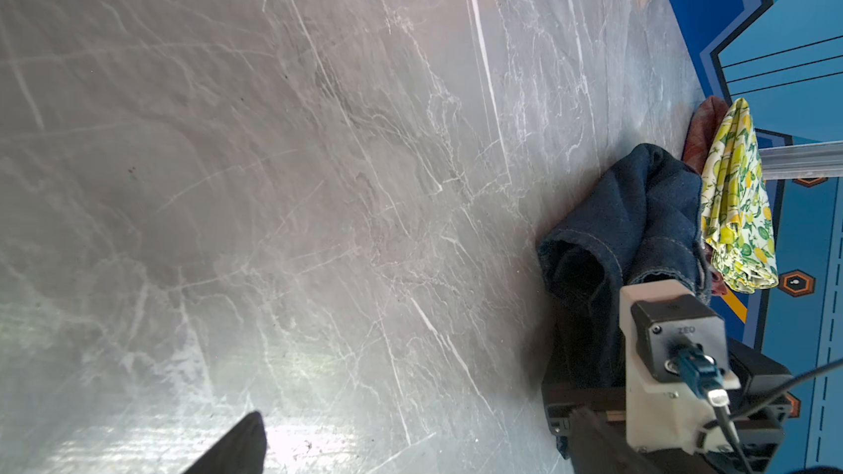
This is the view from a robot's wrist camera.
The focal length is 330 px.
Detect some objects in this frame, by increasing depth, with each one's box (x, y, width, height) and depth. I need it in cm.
1. blue denim jeans: [538, 143, 173, 245], 27.9 cm
2. yellow floral cloth: [701, 98, 77, 195], 41.3 cm
3. brown cloth: [682, 96, 46, 200], 47.4 cm

